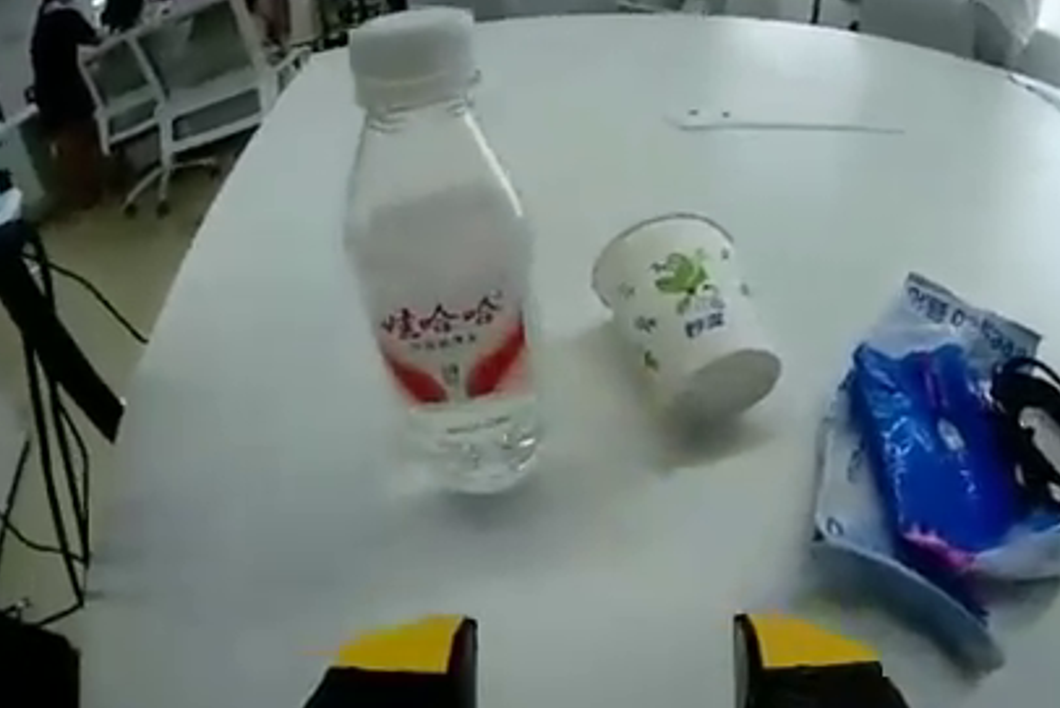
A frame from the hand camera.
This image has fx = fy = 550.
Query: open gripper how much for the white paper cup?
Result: It's about 5.7 cm across.
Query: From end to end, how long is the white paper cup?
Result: My estimate is 9.6 cm.
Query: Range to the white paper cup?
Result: It's 22.7 cm away.
